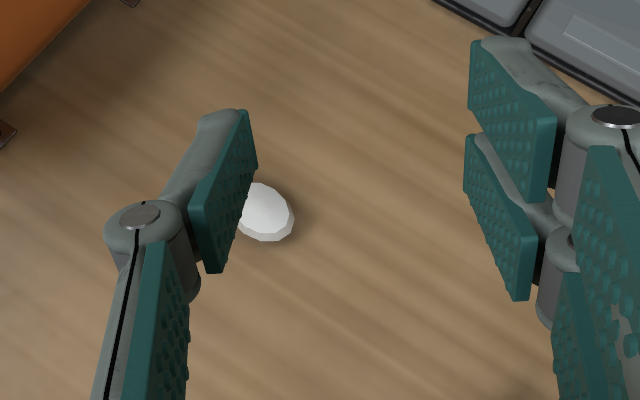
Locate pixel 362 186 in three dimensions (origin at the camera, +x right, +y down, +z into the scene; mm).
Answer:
(24, -8, 297)

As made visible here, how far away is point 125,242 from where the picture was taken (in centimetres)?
9.3

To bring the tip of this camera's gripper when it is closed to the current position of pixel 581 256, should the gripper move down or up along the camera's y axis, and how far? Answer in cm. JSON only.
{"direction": "down", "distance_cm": 1.9}

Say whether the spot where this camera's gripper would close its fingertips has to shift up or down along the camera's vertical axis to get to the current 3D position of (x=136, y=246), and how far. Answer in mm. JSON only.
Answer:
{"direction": "down", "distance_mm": 19}

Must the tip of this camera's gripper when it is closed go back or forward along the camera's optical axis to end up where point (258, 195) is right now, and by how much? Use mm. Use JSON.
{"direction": "forward", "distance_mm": 142}

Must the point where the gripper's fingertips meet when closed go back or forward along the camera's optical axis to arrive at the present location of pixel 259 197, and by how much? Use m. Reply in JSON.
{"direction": "forward", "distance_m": 0.141}

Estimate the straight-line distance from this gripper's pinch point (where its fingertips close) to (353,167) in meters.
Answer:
0.171

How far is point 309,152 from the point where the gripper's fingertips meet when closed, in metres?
0.174

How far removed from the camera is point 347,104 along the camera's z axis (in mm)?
313

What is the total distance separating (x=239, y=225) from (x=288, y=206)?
28 millimetres

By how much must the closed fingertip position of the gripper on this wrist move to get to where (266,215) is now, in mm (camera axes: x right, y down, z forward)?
(-38, 18, 139)

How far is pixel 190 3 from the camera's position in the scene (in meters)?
0.330

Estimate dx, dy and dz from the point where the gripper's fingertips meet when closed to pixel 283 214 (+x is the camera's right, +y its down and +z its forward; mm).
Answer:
(-29, 18, 142)

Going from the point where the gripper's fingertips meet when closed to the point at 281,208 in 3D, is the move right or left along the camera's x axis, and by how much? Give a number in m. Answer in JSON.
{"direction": "left", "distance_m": 0.030}

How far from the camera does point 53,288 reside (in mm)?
271

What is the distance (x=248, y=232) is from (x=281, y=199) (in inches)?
0.97

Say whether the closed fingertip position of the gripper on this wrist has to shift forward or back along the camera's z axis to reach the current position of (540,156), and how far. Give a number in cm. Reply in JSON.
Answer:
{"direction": "back", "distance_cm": 3.7}

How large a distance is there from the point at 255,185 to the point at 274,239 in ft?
0.100

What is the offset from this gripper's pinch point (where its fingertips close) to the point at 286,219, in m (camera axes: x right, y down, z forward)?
(-0.028, 0.021, 0.142)

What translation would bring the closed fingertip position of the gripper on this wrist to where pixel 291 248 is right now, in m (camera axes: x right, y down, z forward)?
(-0.026, 0.037, 0.154)
